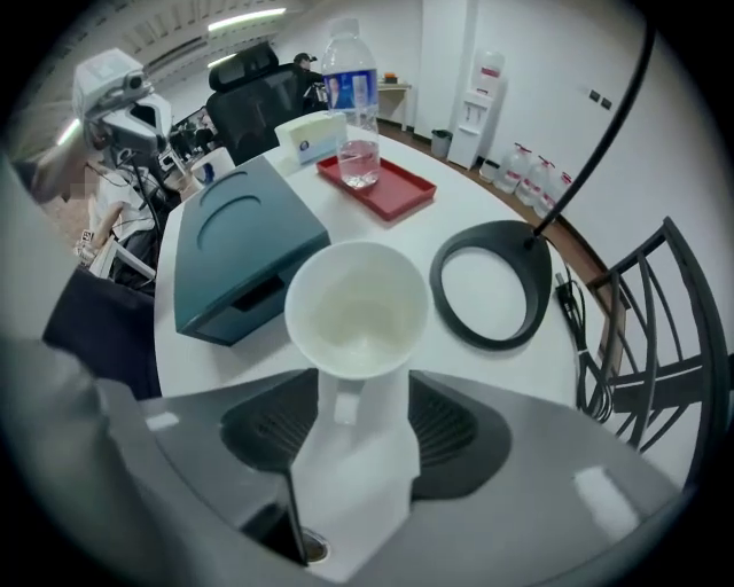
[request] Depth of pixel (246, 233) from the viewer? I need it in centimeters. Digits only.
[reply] 13.2
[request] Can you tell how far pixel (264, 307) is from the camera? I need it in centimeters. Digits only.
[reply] 15.0
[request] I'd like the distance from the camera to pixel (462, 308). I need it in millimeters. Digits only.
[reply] 164
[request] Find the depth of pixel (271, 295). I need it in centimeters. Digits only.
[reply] 14.6
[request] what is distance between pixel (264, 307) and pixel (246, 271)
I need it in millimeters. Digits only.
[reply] 48
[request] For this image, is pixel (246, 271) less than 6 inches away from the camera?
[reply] yes
